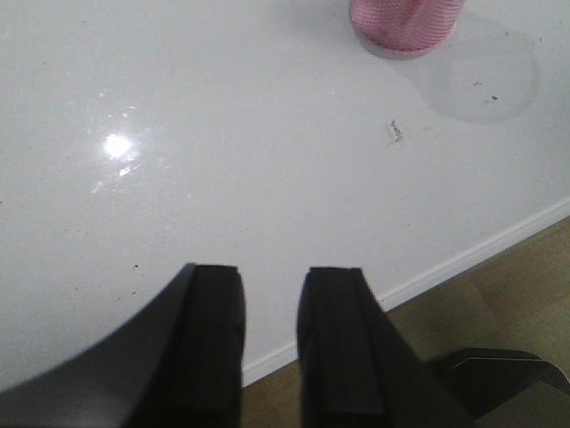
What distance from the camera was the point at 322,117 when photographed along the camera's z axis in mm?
342

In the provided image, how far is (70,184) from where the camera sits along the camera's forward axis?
1.065ft

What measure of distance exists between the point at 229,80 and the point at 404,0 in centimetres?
13.1

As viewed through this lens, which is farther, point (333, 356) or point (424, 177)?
point (424, 177)

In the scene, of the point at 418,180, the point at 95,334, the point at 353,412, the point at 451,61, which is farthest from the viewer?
the point at 451,61

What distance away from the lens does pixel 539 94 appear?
349 millimetres

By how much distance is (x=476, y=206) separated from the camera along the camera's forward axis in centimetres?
32.2

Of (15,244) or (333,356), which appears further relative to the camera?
(15,244)

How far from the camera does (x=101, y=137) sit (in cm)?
33.6

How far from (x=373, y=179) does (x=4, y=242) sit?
0.243 meters

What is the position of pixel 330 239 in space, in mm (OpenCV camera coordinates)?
(29, 16, 315)

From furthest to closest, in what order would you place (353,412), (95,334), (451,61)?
1. (451,61)
2. (95,334)
3. (353,412)

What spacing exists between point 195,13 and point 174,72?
0.179ft

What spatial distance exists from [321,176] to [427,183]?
0.230 ft

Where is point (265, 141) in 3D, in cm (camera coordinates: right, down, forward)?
(-1.4, -5.0, 33.7)

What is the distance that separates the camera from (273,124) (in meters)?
0.341

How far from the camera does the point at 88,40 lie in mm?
362

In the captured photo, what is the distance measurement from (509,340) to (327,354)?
3.277ft

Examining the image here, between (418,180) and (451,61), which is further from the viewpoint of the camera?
(451,61)

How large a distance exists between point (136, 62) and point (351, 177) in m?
0.180

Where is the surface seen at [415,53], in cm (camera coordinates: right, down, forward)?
(9.6, -11.8, 35.6)

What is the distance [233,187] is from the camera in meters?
0.326

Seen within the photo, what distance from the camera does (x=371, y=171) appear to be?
0.330m
